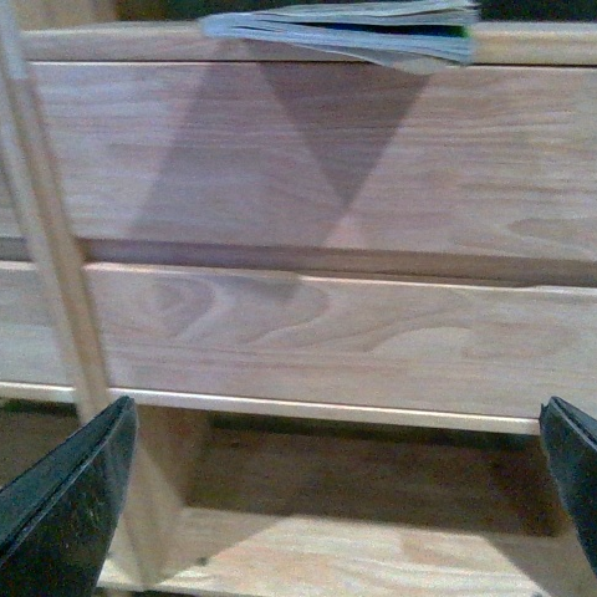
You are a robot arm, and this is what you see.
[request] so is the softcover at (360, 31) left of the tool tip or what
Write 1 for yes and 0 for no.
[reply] 0
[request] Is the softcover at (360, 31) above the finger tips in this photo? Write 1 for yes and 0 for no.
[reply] 1
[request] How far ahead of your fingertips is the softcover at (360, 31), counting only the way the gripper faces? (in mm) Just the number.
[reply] 245
